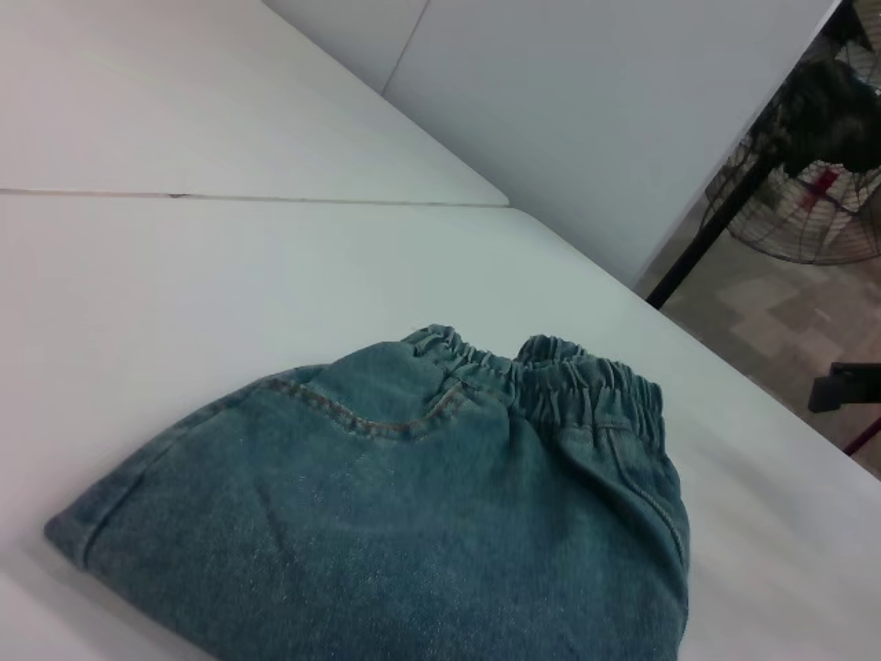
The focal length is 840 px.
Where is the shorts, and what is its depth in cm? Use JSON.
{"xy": [401, 523], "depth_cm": 30.6}
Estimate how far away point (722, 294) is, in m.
4.044
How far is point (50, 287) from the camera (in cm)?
37.5
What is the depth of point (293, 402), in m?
0.332
